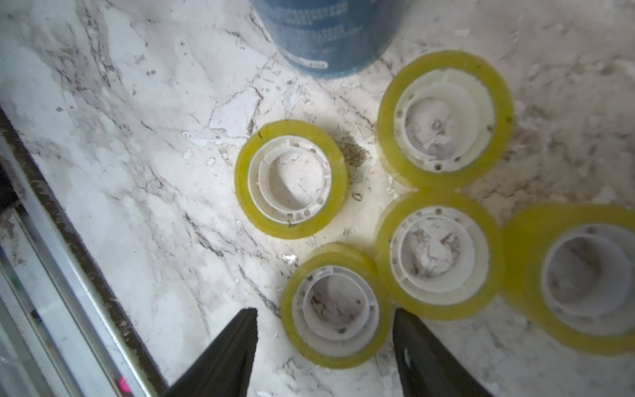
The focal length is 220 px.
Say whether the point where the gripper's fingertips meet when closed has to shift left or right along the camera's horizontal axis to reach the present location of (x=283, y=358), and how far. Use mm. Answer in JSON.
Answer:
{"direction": "left", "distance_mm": 19}

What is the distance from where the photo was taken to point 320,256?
9.2 cm

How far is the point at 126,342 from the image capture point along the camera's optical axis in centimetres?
12.7

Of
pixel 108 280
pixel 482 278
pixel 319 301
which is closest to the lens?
pixel 482 278

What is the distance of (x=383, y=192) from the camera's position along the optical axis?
0.337ft

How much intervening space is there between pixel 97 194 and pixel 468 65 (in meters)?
0.195

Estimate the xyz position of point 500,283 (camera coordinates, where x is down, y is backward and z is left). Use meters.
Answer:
(0.030, -0.082, -0.067)

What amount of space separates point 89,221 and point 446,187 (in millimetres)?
191

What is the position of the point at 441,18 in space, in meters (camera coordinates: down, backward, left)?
(-0.072, -0.097, -0.053)

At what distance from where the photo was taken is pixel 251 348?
3.61 inches

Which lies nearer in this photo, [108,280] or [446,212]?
[446,212]

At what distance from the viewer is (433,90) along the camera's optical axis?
3.63 inches

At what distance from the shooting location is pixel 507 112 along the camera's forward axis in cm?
7.9

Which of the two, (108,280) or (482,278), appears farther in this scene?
(108,280)

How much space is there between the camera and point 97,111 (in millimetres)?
128

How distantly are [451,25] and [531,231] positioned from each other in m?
0.085

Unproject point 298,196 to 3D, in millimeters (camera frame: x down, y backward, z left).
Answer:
(-1, -110, 10)

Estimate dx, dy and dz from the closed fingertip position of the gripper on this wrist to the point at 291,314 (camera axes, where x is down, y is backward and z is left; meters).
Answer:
(-0.004, 0.001, 0.012)

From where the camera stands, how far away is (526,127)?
0.092 m

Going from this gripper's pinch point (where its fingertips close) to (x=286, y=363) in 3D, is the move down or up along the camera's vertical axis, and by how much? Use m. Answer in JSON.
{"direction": "down", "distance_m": 0.028}

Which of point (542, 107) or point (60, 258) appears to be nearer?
point (542, 107)

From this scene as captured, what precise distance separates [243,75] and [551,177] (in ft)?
0.472

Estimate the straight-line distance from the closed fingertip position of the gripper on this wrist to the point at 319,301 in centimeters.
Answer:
1.4

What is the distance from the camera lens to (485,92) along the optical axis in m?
0.080

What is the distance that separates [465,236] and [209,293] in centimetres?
12.5

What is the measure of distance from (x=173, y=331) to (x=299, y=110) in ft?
0.431

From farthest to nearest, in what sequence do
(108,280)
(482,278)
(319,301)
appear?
(108,280), (319,301), (482,278)
